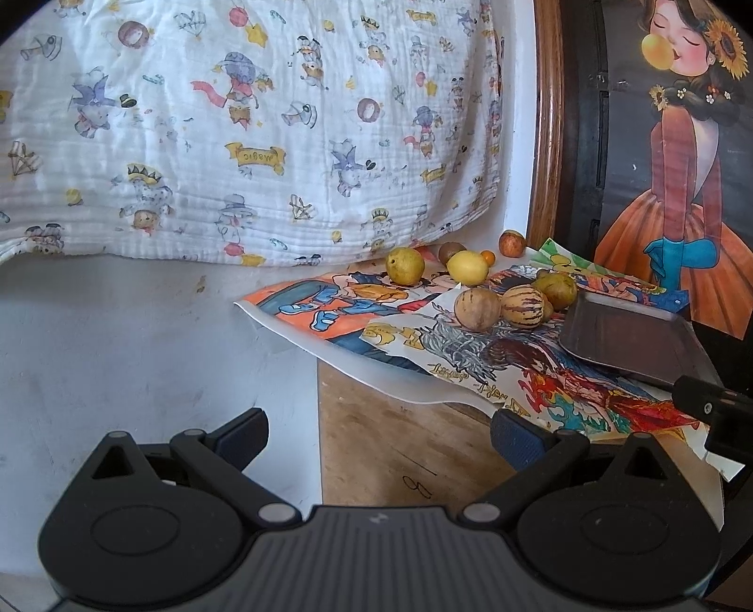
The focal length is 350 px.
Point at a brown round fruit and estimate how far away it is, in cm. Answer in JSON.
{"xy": [476, 307], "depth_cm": 33.2}
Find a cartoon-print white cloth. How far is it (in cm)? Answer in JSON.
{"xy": [257, 132], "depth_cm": 30.8}
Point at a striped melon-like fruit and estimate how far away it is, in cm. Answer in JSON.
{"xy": [524, 302], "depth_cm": 34.8}
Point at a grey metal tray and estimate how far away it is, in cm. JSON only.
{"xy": [649, 345], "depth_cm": 34.4}
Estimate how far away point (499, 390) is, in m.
0.225
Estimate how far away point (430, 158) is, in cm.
50.2
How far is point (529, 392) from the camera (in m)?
0.235
